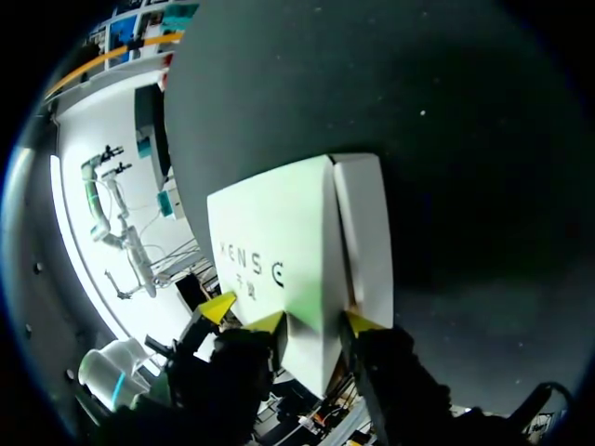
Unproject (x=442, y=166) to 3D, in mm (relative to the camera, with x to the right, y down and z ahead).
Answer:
(66, -36, 77)

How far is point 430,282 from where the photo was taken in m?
0.106

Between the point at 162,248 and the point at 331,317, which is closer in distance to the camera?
the point at 331,317

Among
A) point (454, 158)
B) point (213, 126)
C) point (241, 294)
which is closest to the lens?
point (454, 158)

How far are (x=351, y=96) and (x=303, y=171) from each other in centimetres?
5.9

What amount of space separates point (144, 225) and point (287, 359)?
313.3 cm

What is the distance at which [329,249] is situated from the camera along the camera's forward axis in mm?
87

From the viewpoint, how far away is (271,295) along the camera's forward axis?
4.86 inches

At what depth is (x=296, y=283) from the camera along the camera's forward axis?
0.333 feet

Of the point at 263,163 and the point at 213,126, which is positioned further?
the point at 213,126

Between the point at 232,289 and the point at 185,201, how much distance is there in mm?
495

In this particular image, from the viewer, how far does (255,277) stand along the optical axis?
138 millimetres

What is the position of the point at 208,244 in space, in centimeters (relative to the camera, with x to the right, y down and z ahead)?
(-28.1, 1.9, 48.5)

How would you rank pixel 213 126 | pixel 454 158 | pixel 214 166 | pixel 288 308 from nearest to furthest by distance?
1. pixel 454 158
2. pixel 288 308
3. pixel 213 126
4. pixel 214 166

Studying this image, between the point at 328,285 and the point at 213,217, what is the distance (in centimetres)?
18.3

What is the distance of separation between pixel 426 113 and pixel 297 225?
0.088 m

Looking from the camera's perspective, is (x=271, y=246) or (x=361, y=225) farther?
(x=271, y=246)

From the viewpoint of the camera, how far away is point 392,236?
4.53 inches

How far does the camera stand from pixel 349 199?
83mm

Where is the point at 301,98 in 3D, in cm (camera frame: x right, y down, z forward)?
(-0.6, -10.0, 11.3)

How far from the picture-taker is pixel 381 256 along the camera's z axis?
4.03 inches

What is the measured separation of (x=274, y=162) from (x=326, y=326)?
0.139 metres

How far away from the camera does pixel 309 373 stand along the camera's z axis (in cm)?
10.4
